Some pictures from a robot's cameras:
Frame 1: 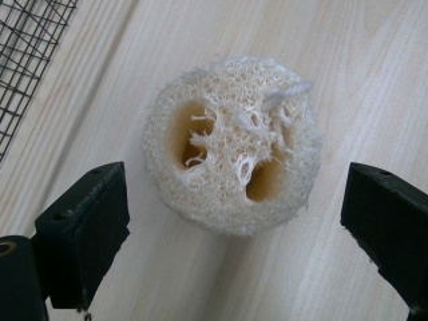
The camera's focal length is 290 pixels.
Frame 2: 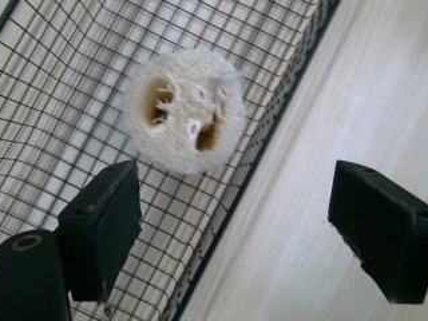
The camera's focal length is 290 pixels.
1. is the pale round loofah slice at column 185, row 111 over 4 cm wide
Yep.
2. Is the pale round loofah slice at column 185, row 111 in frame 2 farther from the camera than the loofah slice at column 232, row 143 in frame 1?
Yep.
